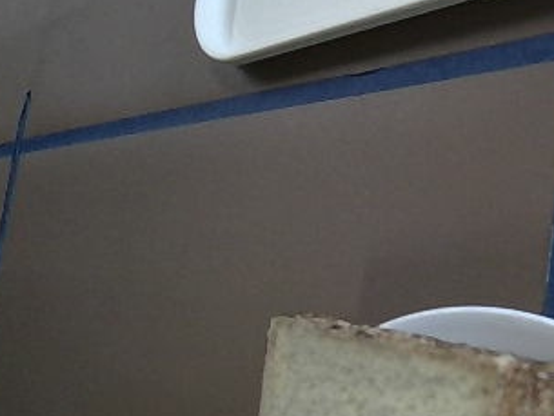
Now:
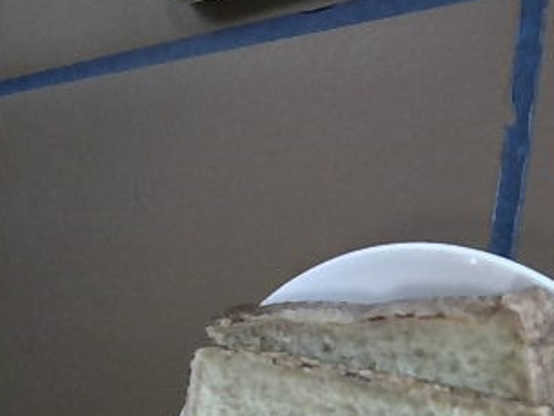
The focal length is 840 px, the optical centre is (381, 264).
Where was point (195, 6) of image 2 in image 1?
[241, 68]
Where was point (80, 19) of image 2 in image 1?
[125, 76]
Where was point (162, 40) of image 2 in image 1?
[208, 99]
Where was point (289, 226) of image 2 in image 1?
[340, 282]
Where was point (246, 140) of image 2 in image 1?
[294, 198]
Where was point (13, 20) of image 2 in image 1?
[57, 77]
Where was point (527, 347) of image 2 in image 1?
out of view
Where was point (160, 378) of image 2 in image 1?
out of view
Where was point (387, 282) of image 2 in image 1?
hidden
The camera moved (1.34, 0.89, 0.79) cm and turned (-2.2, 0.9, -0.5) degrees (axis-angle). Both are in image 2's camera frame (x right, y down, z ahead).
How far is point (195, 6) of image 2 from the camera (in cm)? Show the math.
Same point in image 1: (241, 68)
Lens distortion: small
Corrected for the turn = (241, 68) rotated by (2.2, -0.9, 0.5) degrees = (228, 32)
Shift in x = 228 - 195 = 33 px
Pixels from centre = 228 - 381 = -153 px
Depth = (focal length * move right - pixels from centre * move ahead) / shift = (840 * 1.34 - (-153) * 0.79) / 33 = (1125.6 - (-120.87)) / 33 = 1246.47 / 33 = 37.8 cm
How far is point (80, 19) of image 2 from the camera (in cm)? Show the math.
Same point in image 1: (125, 76)
Lens distortion: small
Corrected for the turn = (125, 76) rotated by (2.2, -0.9, 0.5) degrees = (110, 38)
Shift in x = 110 - 80 = 30 px
Pixels from centre = 110 - 381 = -271 px
Depth = (focal length * move right - pixels from centre * move ahead) / shift = (840 * 1.34 - (-271) * 0.79) / 30 = (1125.6 - (-214.09)) / 30 = 1339.69 / 30 = 44.7 cm
